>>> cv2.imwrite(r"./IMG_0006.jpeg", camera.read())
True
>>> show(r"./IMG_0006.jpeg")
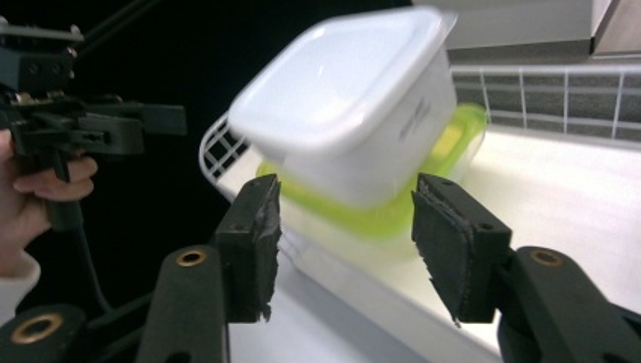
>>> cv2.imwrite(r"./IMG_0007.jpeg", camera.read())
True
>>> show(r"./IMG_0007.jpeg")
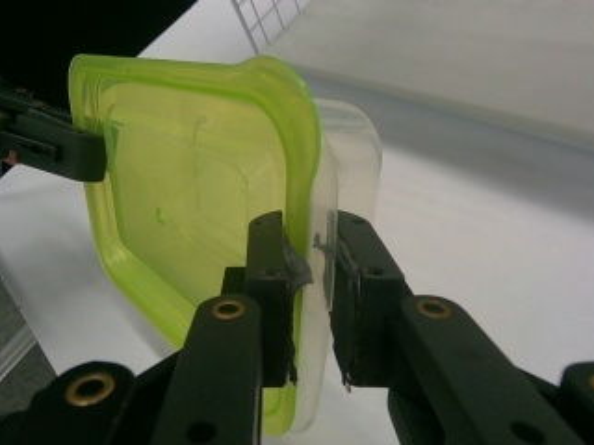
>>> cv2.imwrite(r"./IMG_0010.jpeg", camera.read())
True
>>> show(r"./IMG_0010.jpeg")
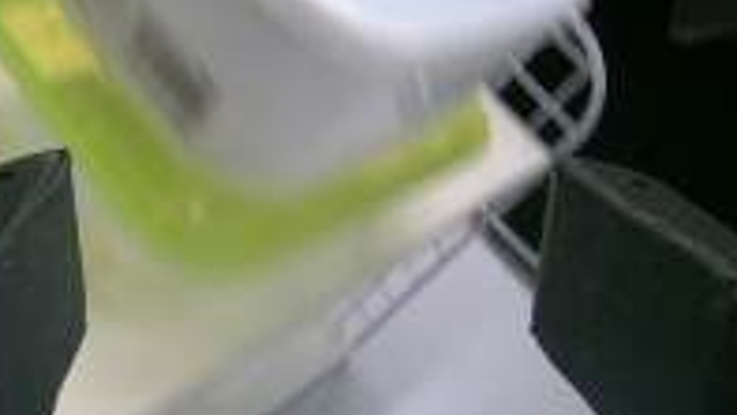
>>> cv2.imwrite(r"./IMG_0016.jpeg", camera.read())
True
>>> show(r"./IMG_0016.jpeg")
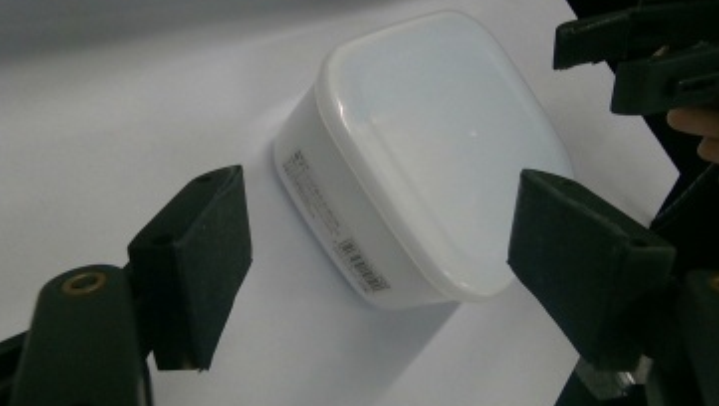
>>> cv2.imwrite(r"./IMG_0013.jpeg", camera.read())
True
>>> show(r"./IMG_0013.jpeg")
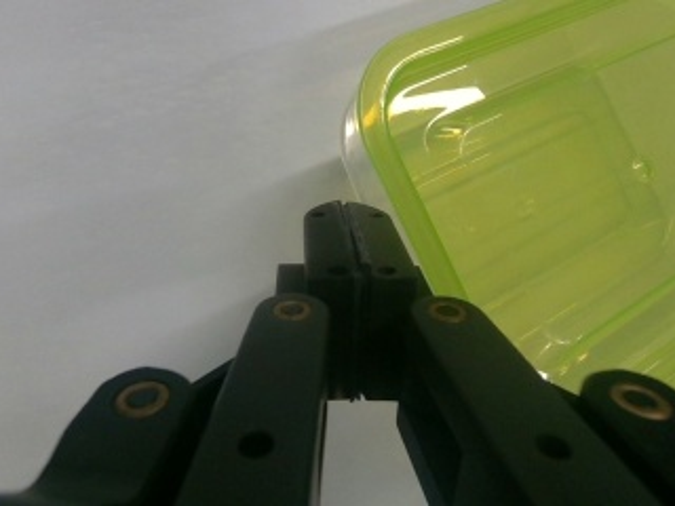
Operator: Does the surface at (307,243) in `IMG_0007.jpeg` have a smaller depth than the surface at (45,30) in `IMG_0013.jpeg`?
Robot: yes
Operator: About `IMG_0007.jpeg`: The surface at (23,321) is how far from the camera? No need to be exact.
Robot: approx. 125 centimeters
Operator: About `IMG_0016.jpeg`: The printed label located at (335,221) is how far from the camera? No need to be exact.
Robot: approx. 18 centimeters
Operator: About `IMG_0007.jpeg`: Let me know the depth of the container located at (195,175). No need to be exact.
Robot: approx. 17 centimeters
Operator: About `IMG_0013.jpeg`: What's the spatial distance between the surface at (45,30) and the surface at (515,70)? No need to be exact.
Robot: approx. 16 centimeters
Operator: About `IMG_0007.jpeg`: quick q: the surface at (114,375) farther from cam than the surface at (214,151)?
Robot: no
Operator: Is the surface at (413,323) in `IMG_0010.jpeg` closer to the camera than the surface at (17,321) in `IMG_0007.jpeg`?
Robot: yes
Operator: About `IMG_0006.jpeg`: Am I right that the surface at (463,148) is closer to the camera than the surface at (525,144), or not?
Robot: yes
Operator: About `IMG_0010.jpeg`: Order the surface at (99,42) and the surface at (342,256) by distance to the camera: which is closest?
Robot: the surface at (99,42)
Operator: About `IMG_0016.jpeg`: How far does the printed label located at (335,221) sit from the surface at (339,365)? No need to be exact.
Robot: approx. 6 centimeters
